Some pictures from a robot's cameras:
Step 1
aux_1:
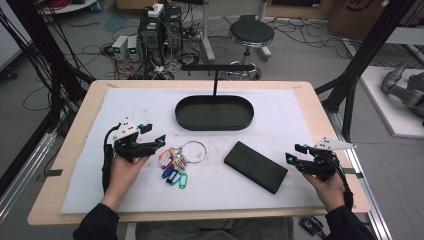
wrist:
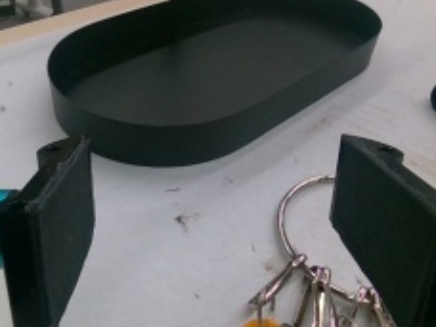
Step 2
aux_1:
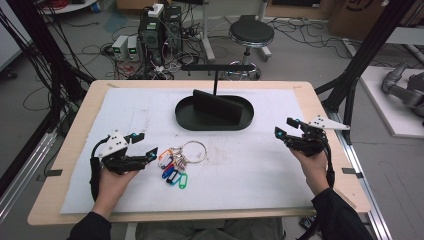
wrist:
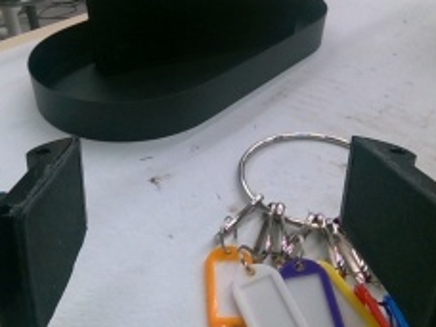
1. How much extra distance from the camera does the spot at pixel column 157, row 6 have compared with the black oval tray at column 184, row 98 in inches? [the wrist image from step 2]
approx. 2.3 inches
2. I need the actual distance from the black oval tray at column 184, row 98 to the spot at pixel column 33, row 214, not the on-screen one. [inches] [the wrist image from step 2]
approx. 7.9 inches
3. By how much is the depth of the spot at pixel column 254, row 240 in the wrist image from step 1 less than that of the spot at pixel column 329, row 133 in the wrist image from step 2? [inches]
3.0 inches
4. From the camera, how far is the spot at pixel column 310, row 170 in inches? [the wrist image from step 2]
approx. 9.9 inches
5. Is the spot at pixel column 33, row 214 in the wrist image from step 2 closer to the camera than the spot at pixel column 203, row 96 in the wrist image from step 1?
yes
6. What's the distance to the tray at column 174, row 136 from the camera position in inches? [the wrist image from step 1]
approx. 9.0 inches
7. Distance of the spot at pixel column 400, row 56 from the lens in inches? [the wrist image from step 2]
approx. 15.1 inches
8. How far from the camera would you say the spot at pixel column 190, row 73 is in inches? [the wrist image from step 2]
approx. 13.6 inches
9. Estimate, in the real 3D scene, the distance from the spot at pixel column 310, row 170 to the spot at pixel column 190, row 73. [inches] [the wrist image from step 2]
approx. 5.7 inches
